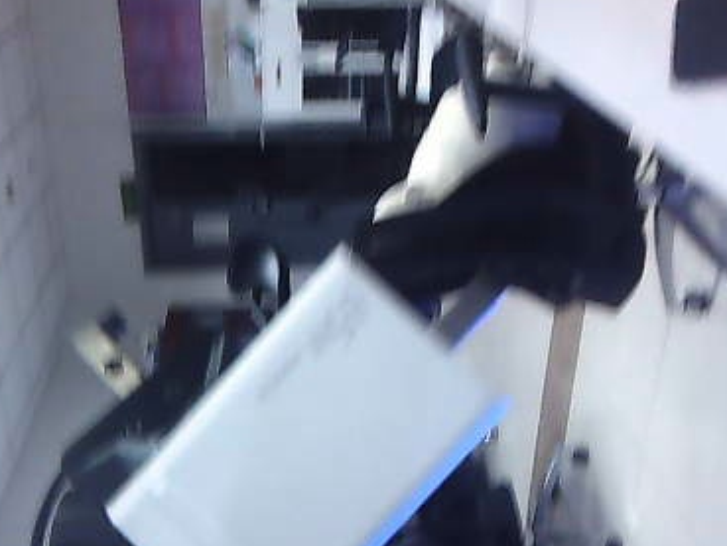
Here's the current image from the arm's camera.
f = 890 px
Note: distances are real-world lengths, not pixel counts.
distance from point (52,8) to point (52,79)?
1.4 feet
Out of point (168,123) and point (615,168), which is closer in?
Point (615,168)
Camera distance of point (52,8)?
17.9 feet
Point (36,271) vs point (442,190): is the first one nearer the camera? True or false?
False
